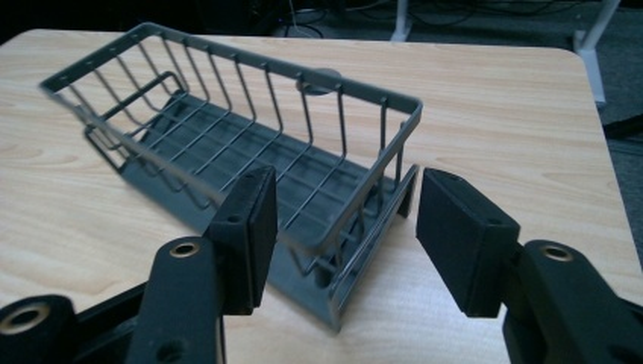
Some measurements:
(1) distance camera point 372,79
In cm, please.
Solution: 33.7 centimeters
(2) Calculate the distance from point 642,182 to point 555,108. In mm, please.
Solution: 1002 millimeters
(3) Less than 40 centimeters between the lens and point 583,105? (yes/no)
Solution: yes
